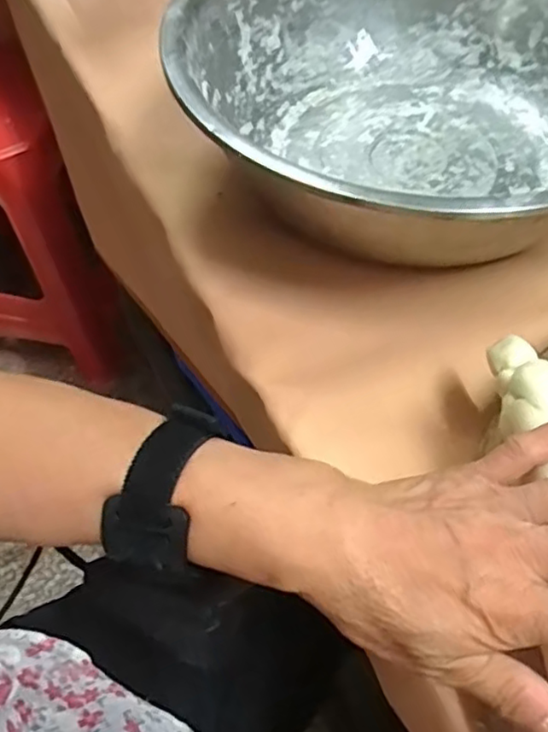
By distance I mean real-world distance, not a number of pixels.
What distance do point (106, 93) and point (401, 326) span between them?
33.1cm

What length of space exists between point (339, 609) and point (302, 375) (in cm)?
16.7

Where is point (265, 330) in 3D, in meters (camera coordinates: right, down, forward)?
(-0.004, -0.022, 0.414)

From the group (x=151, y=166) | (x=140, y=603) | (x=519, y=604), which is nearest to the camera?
(x=519, y=604)

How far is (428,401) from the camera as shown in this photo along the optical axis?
15.10 inches

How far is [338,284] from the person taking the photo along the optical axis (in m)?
0.425

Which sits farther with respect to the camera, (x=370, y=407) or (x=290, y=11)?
(x=290, y=11)

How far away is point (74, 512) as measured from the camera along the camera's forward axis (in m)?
0.260

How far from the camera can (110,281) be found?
1.128 metres

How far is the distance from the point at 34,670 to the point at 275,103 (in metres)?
0.448

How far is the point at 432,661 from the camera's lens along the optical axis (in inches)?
9.07

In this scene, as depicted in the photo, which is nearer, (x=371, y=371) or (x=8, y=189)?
(x=371, y=371)

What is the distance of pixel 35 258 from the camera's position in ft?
3.429

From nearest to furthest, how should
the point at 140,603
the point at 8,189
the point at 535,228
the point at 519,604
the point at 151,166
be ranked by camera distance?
the point at 519,604, the point at 140,603, the point at 535,228, the point at 151,166, the point at 8,189

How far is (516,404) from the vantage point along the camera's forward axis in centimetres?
29.3

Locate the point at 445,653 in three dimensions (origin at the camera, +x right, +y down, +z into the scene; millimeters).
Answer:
(63, 105, 229)

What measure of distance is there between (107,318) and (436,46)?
771mm

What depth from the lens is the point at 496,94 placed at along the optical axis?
55.1 cm

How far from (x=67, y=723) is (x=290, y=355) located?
9.29 inches

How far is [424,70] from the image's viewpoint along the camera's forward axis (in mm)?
570

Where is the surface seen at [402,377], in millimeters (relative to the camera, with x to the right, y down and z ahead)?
(78, 7, 385)

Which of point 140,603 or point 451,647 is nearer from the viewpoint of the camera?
point 451,647

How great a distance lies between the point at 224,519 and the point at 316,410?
0.140 meters
